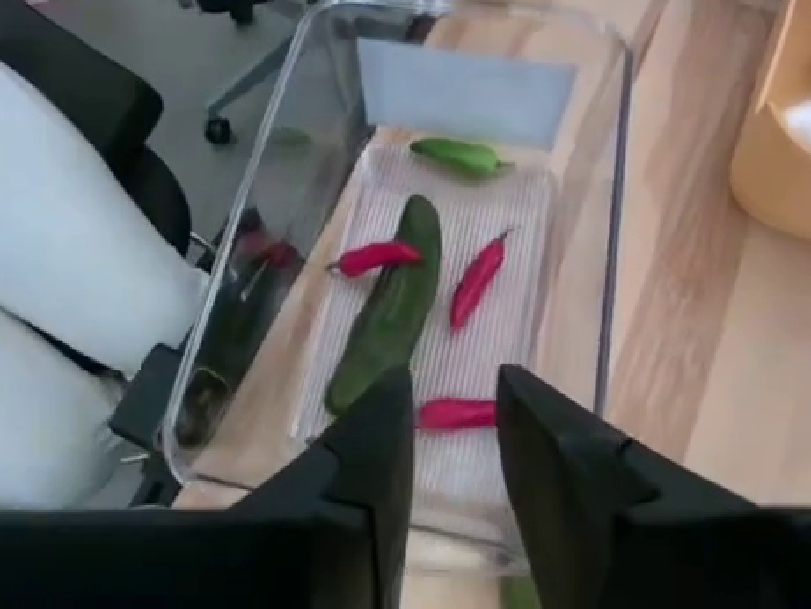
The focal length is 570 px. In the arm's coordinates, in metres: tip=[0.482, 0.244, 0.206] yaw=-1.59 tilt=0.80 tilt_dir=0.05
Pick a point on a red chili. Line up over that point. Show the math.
Red chili: pixel (482, 271)
Spot straight below the gripper: (453, 502)
Gap right in the picture ≈ 0.020 m
Gap up in the picture ≈ 0.121 m
Picture right, in the arm's axes = (cos(yaw), sin(yaw)) = (cos(-1.59), sin(-1.59)) = (-0.019, -1.000)
Picture up, in the arm's axes = (-sin(yaw), cos(yaw)) = (1.000, -0.019)
Move = gap right * picture right + gap up * picture up = 0.020 * (-0.019, -1.000) + 0.121 * (1.000, -0.019) = (0.121, -0.022) m
New position = tip + move = (0.482, 0.244) + (0.121, -0.022) = (0.603, 0.222) m
Length of the move = sqrt(0.121^2 + (-0.022)^2) = 0.123 m
Already lined up (within 0.02 m)? 0.123 >= 0.02, so no
